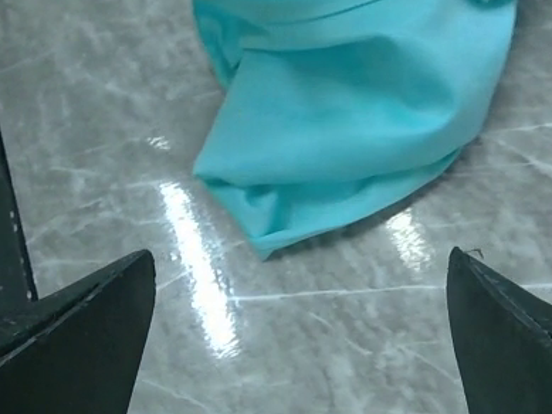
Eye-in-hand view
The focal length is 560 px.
How far from the camera would you say the point at (304, 94) is, in inches? Reply in plain English.
Answer: I'd say 14 inches.
What's the distance from my viewpoint to the point at (141, 311), in inches? Reply in plain English.
Answer: Around 6 inches.
Is it the point at (102, 142) or the point at (199, 175) that's closer to the camera? Reply in plain English.
Answer: That's the point at (199, 175).
How far from the point at (102, 142) is the point at (199, 175), in inches? Reply in plain English.
Answer: It comes to 4 inches.
Measure how far the point at (386, 190) and the point at (304, 94) are from each other. Measure in inches. Reply in plain English.
Answer: Just about 3 inches.
What's the camera depth reading for the point at (277, 380), in inches? Reply in plain English.
Answer: The camera is 14 inches from the point at (277, 380).
What is the distance between the camera and the point at (57, 88), in inches? Reply in plain English.
Answer: 18 inches, roughly.
